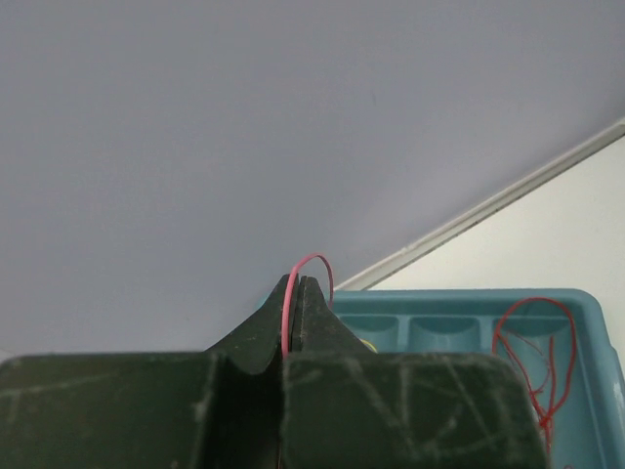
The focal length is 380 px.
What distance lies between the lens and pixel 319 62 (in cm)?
46.6

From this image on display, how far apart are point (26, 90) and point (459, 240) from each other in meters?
0.680

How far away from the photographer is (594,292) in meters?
0.585

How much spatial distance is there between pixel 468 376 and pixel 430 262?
0.721 meters

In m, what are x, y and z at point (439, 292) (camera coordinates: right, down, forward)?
(0.189, 0.079, 0.578)

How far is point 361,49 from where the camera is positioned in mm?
477

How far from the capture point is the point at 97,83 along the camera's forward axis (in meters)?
0.389

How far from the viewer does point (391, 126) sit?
0.569m

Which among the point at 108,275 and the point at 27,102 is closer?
the point at 27,102

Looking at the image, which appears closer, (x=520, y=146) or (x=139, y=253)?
(x=139, y=253)

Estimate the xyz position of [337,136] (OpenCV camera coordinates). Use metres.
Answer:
(0.031, -0.148, 0.545)

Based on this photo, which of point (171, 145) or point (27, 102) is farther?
point (171, 145)

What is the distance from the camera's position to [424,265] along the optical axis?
72.5 cm

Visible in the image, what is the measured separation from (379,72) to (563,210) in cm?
44.6

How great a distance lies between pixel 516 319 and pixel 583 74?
1.473 ft

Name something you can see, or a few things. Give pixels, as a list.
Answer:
- thin pink cable [290,291]

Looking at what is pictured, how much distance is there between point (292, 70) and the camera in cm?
46.0

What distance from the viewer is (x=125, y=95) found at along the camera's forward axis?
0.406m
